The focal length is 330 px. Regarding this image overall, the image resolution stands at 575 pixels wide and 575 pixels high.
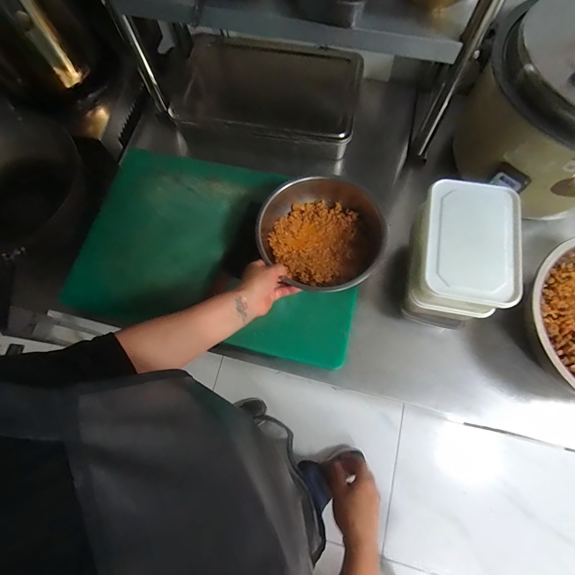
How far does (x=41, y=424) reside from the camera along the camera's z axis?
20.7cm

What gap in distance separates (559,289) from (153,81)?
100.1 centimetres

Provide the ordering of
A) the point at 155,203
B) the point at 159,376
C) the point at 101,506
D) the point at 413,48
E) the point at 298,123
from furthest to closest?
the point at 298,123 → the point at 155,203 → the point at 413,48 → the point at 159,376 → the point at 101,506

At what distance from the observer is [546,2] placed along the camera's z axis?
56.4 centimetres

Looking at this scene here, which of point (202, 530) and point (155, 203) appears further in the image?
point (155, 203)

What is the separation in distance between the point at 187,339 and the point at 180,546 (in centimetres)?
28.8

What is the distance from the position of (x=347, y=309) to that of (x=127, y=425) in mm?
471

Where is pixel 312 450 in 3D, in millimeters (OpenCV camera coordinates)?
(112, 717, 1447)

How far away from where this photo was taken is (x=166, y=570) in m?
0.202

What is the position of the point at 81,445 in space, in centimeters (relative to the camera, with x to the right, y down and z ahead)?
(-13.4, 10.2, 21.4)

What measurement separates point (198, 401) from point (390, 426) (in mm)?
1261

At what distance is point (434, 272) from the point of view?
53.7 centimetres

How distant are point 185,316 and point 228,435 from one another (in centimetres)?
20.7

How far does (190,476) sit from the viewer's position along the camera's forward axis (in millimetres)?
255

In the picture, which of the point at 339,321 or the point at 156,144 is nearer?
the point at 339,321

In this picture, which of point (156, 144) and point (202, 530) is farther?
point (156, 144)

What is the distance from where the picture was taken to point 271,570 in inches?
9.94

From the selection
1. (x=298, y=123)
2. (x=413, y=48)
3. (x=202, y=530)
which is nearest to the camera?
(x=202, y=530)

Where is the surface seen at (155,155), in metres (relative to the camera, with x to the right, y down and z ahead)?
(-0.324, -0.322, 0.806)

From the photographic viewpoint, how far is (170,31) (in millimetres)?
927

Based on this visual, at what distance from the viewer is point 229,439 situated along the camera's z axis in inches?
12.54

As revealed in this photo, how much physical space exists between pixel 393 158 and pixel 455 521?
1.515 m

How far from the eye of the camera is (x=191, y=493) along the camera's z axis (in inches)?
9.71
